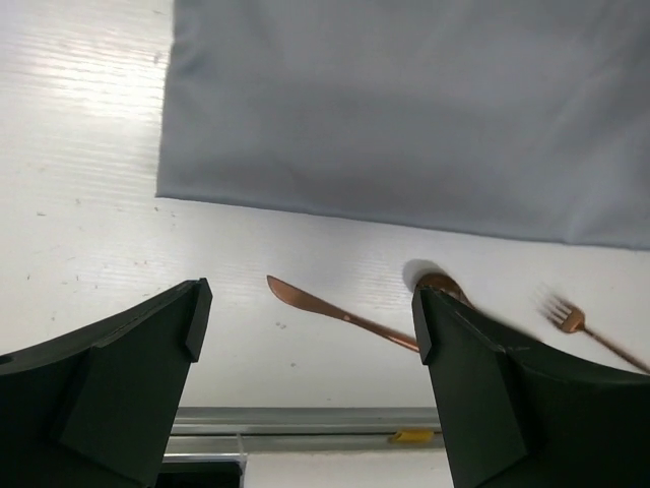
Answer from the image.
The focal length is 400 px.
Between the point at (180,358) and the point at (478,402), the lens is nearest to the point at (478,402).
Measured from the camera, the point at (265,422) is 36.0 centimeters away.
From where the picture was taken, the point at (71,394) is about 7.6 centimeters away.
The camera's distance to the point at (372,86) comes out to 27.0 centimeters.
Measured point to point, the point at (478,402) and the point at (71,394) are 8.7 centimeters apart.
From the viewpoint of this photo, the point at (331,416) is 36.8 centimeters away.
